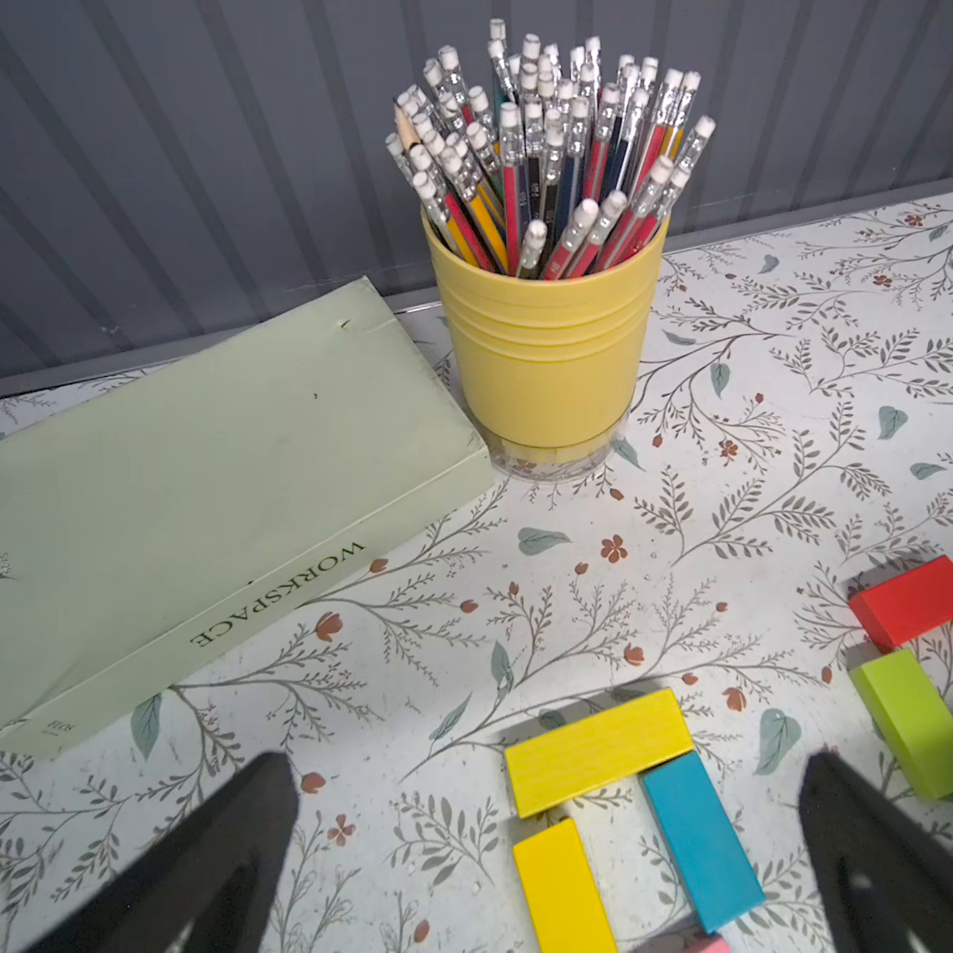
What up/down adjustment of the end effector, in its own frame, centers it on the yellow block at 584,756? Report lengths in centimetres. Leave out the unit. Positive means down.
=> 14.3
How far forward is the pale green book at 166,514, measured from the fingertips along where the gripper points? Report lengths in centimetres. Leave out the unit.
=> 19.6
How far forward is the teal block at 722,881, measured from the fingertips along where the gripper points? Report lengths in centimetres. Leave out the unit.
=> 7.0
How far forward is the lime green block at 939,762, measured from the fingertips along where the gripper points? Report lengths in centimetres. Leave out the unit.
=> 10.5
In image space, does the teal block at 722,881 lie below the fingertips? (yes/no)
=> Yes
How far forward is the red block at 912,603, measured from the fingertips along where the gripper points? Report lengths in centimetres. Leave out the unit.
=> 16.8
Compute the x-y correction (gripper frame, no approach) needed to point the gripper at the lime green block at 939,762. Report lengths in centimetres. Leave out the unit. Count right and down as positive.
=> (18.7, 14.1)
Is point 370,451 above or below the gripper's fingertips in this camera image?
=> Above
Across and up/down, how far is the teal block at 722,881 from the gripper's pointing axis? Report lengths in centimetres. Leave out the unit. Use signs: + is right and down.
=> (7.7, 16.5)
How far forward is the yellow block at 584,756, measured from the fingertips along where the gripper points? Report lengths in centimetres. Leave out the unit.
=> 11.0
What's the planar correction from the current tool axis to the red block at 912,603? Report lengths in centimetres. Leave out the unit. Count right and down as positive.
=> (20.2, 10.3)
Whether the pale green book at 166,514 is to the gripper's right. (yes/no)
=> No
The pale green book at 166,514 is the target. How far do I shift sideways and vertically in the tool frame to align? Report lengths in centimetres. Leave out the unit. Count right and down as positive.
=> (-21.2, 6.6)
